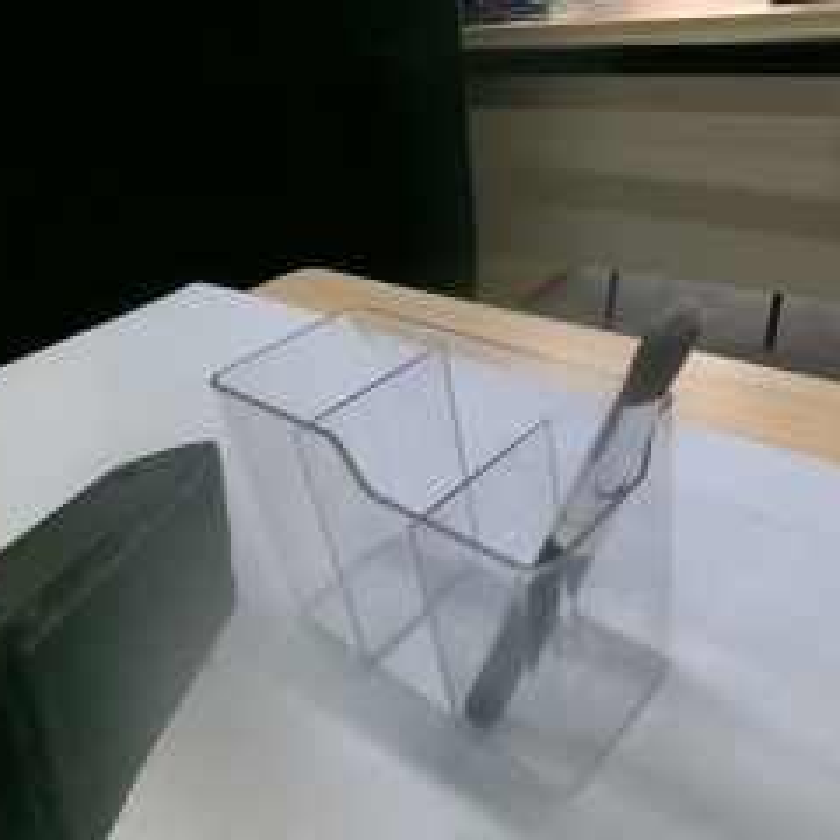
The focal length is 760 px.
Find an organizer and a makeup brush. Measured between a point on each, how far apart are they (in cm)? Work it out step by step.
Organizer: pixel (414, 428), depth: about 24.3 cm
Makeup brush: pixel (621, 446), depth: about 18.0 cm
Gap across the image: about 5.8 cm
Depth gap = 24.3 - 18.0 = 6.3 cm
Total distance = sqrt(gap across the image^2 + depth gap^2) = sqrt(5.8^2 + 6.3^2) = 8.6 cm
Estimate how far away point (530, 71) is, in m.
1.169
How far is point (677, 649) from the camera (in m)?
0.249
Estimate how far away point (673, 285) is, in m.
2.135
